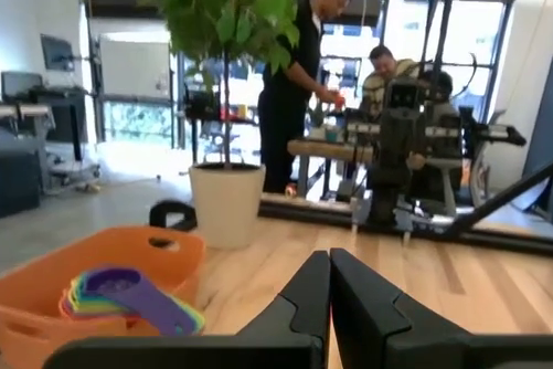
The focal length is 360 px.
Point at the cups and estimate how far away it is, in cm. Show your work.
Position in the image: (127, 298)
Opposite edges: (71, 284), (199, 312)
Apparent size = sqrt((199 - 71)**2 + (312 - 284)**2) = 131 px
Real size ~ 13.0 cm
Distance from the camera = focal length * real size / apparent size = 360 * 13.0 / 131 = 35.7 cm
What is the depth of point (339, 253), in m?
0.102
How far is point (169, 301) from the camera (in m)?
0.346
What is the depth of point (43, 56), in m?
4.709
